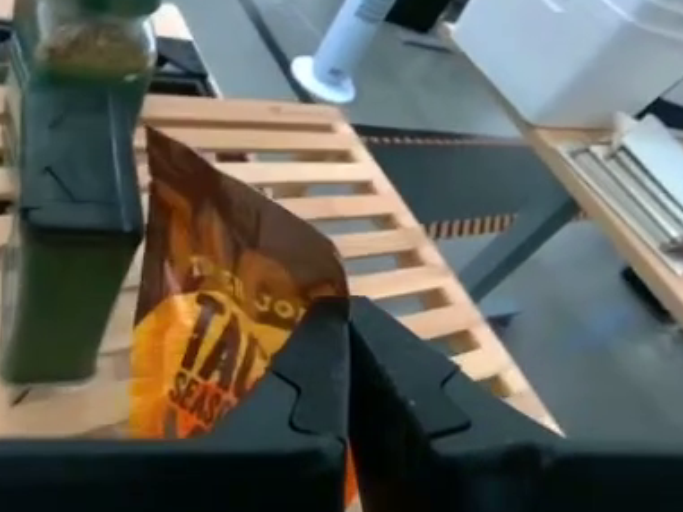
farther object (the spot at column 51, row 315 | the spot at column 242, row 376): The spot at column 51, row 315.
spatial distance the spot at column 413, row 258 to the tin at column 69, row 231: 0.227 m.
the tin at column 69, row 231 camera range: 0.136 m.
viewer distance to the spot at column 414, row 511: 0.066 m.
